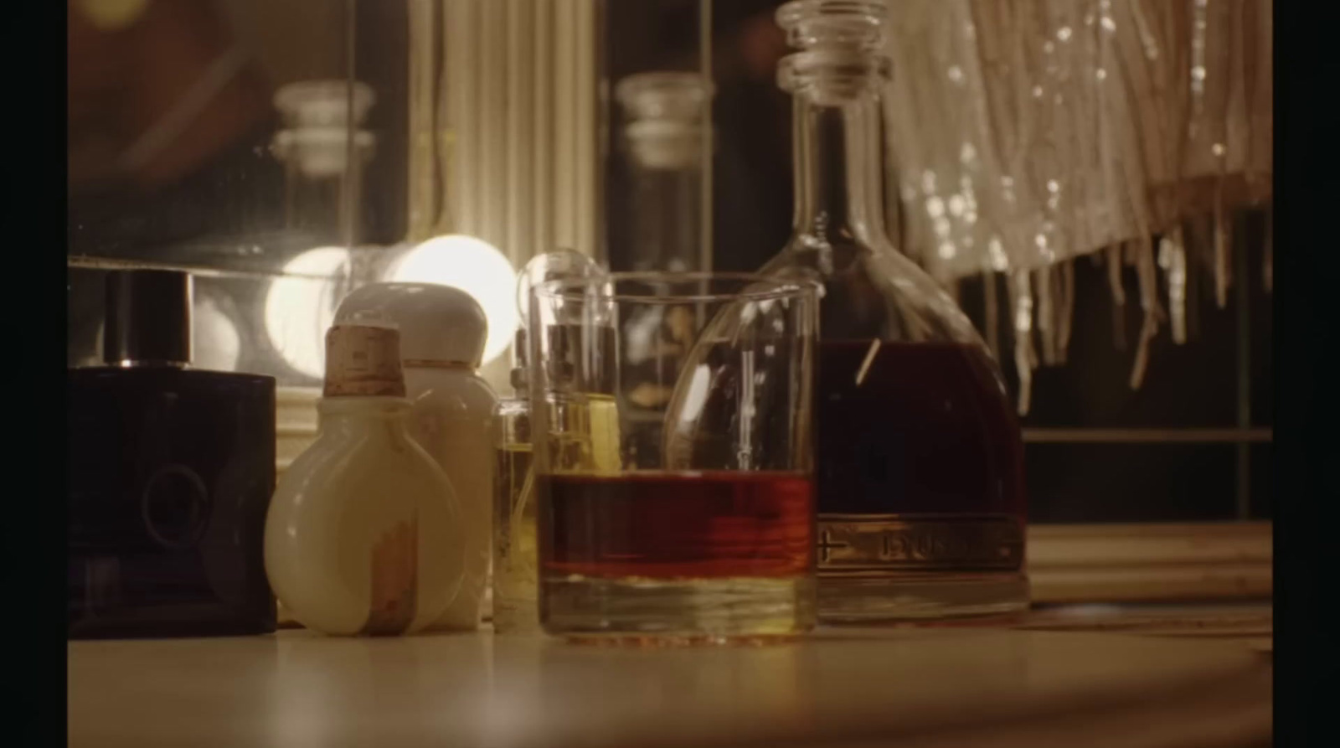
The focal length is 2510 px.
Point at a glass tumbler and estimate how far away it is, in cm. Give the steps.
Location: (674, 456)
Edges: (669, 274), (680, 636)
Span in the image = sqrt((680 - 669)**2 + (636 - 274)**2) = 362 px
Actual span ~ 9.3 cm
Depth = focal length * actual span / span in the image = 2510 * 9.3 / 362 = 64.5 cm
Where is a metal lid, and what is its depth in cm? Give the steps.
Location: (147, 318)
Edges: (141, 363), (154, 270)
Span in the image = sqrt((154 - 141)**2 + (363 - 270)**2) = 94 px
Actual span ~ 2.7 cm
Depth = focal length * actual span / span in the image = 2510 * 2.7 / 94 = 72.1 cm
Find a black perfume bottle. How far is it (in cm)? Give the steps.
Location: (165, 479)
Edges: (152, 272), (176, 634)
Span in the image = sqrt((176 - 152)**2 + (634 - 272)**2) = 363 px
Actual span ~ 10.3 cm
Depth = focal length * actual span / span in the image = 2510 * 10.3 / 363 = 71.2 cm
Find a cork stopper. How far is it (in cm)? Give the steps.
Location: (363, 361)
Edges: (326, 348), (404, 375)
Span in the image = sqrt((404 - 326)**2 + (375 - 348)**2) = 83 px
Actual span ~ 2.3 cm
Depth = focal length * actual span / span in the image = 2510 * 2.3 / 83 = 69.6 cm
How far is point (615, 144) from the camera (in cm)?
100.0
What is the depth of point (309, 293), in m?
0.904
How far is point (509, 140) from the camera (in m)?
0.962
